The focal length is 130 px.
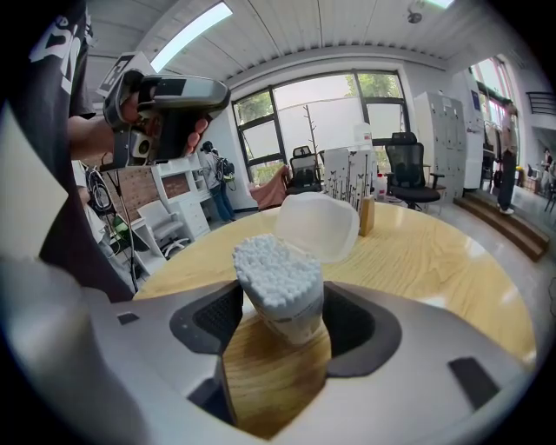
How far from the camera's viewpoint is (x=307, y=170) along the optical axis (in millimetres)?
2270

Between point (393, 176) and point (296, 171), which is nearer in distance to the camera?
point (393, 176)

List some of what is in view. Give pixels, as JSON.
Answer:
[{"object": "translucent lid", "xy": [317, 225]}]

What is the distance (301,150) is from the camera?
7.351 feet

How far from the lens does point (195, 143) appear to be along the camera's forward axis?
0.14m

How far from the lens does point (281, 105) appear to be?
2.21 meters

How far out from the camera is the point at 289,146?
251.6 cm

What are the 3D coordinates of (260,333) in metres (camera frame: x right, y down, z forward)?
(-0.021, 0.110, 0.100)

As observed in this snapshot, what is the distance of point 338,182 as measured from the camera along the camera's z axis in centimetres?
22.4

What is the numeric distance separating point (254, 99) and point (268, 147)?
1.17m

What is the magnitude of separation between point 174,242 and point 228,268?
2.43 m

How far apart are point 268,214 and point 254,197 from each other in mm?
1858

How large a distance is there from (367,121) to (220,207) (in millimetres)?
3297

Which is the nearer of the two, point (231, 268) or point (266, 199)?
point (231, 268)

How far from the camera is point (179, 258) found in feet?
0.79

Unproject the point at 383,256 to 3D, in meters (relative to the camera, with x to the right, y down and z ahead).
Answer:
(0.136, 0.052, 0.146)

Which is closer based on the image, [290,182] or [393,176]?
[393,176]

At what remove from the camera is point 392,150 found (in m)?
1.26
